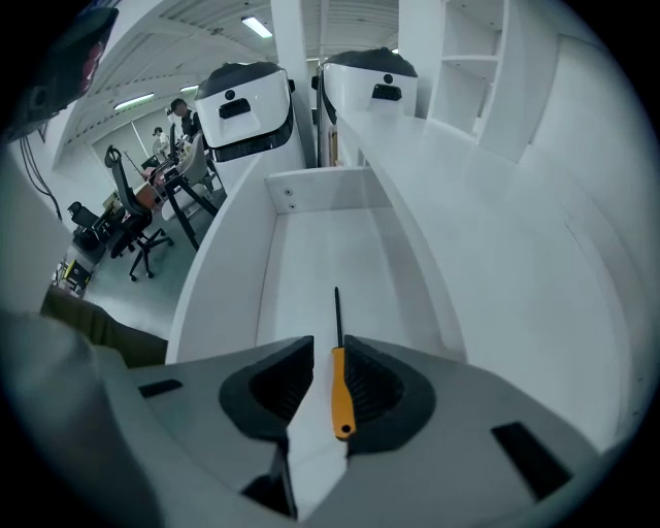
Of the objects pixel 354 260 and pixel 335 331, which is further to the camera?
pixel 354 260

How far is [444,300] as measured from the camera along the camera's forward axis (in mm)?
70

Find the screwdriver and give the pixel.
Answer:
(340, 397)

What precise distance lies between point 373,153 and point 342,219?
0.432 ft

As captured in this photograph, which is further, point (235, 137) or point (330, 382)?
point (235, 137)

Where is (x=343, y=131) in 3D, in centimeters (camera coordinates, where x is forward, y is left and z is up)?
(34.3, -4.0, 34.7)

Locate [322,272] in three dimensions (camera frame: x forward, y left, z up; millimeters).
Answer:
(227, 10, -17)

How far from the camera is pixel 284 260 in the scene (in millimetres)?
244

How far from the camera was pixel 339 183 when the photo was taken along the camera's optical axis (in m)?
0.254

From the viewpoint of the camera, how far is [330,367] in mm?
159

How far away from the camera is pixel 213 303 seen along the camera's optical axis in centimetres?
11.4

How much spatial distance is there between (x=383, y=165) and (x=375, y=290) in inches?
6.13

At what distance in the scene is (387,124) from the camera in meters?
0.288

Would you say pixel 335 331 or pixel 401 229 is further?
pixel 401 229

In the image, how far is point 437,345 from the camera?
160 mm

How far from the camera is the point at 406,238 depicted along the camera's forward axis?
25.3 cm

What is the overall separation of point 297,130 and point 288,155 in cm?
19.4

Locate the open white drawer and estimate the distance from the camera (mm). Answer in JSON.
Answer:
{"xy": [321, 249], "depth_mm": 250}

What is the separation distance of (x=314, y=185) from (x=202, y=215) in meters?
1.903
